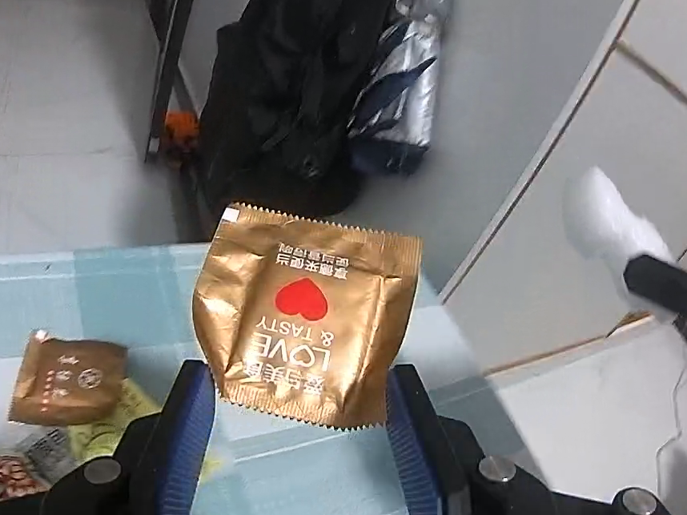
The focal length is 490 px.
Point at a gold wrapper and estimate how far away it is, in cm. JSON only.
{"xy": [303, 308], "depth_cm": 11.9}
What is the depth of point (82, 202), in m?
0.937
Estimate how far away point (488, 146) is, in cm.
40.8
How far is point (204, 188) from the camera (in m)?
0.613
